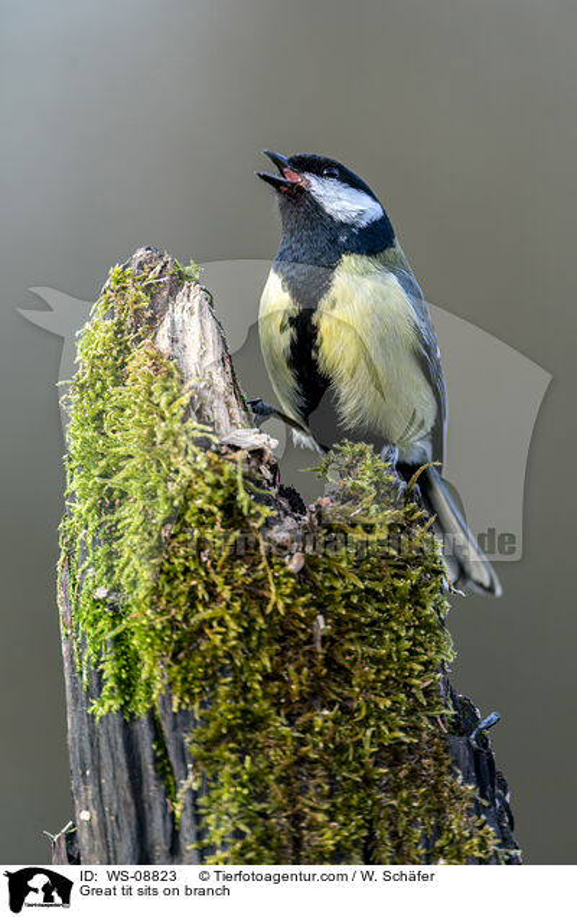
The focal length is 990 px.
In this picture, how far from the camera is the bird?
29.2 cm

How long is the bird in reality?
14.2 cm

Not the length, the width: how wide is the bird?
5.9 cm

